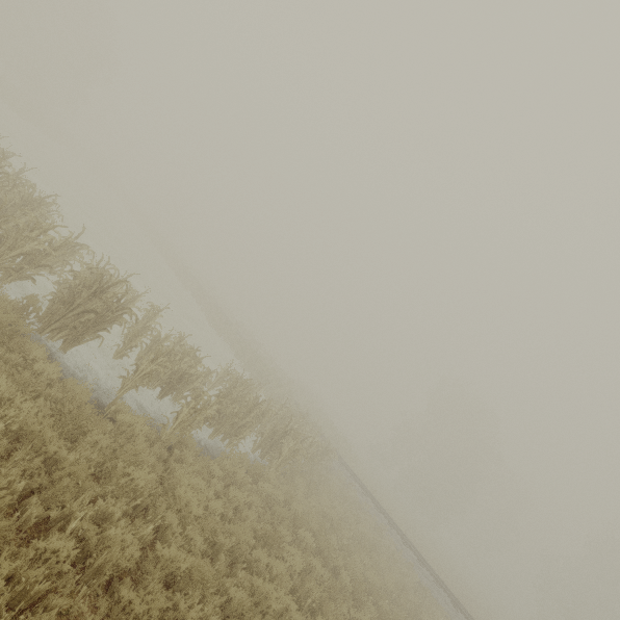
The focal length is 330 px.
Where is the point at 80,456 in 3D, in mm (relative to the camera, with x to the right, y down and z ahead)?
(-3510, 2245, 5133)

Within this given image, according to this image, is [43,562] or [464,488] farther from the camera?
[464,488]

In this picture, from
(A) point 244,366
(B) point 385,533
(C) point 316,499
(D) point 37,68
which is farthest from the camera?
(D) point 37,68

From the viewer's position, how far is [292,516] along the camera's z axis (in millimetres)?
9505

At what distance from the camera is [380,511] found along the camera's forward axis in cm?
2169

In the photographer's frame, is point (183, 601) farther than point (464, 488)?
No

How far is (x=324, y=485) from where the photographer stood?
15.9 metres

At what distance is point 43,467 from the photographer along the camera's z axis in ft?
14.2

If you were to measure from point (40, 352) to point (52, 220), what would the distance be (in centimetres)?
712

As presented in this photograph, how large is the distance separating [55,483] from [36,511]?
379 mm

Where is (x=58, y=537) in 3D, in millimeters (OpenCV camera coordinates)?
(-2928, 2656, 3893)

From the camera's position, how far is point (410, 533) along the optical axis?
93.0 ft

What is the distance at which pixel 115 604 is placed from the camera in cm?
396

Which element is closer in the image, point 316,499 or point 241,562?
point 241,562

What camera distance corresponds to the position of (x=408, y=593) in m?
13.1

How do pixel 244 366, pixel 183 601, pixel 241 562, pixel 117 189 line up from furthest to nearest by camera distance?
pixel 117 189
pixel 244 366
pixel 241 562
pixel 183 601

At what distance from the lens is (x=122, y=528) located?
469cm
